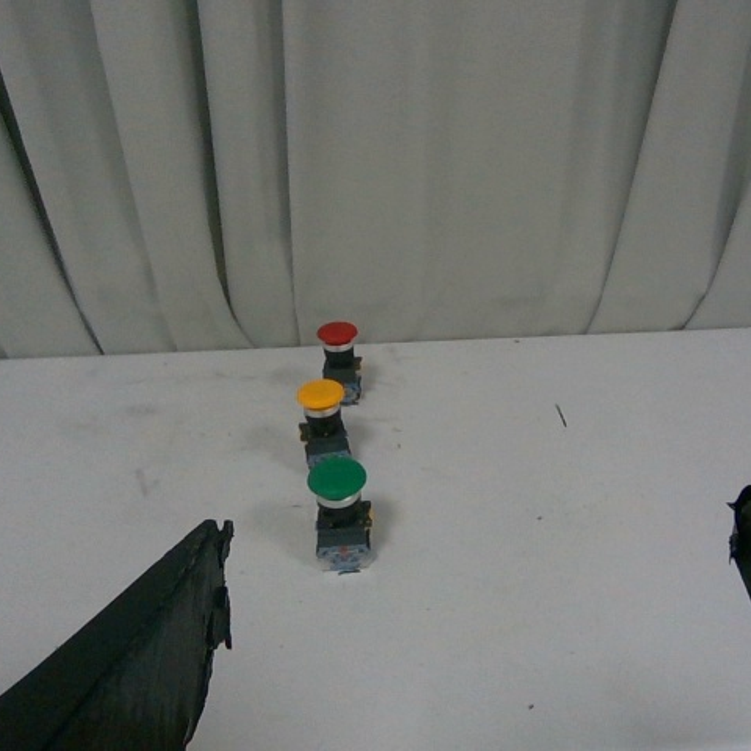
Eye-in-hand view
gripper tip distance to the yellow button at (319,416) = 40 centimetres
